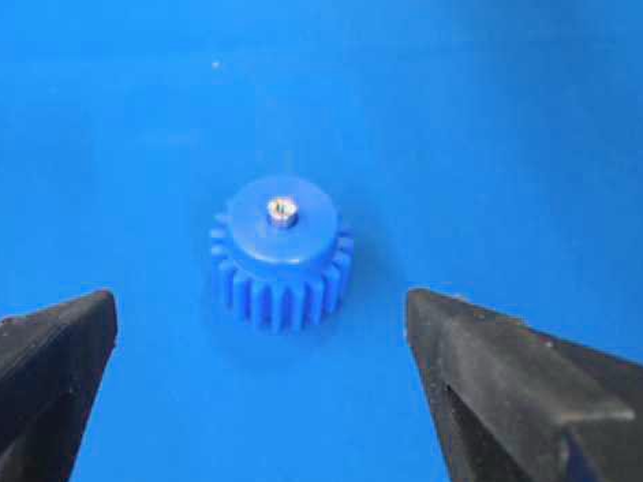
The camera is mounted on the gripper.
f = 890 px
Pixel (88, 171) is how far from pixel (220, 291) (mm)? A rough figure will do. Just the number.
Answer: 109
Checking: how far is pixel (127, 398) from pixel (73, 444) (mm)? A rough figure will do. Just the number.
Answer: 254
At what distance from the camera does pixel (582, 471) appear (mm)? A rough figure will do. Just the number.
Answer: 90
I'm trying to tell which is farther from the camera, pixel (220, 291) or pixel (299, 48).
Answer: pixel (299, 48)
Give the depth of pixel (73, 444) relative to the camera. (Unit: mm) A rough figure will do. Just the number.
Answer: 131
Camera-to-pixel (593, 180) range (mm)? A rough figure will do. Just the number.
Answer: 478
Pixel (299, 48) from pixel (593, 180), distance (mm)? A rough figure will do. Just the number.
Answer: 183
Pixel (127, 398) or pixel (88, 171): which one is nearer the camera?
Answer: pixel (127, 398)
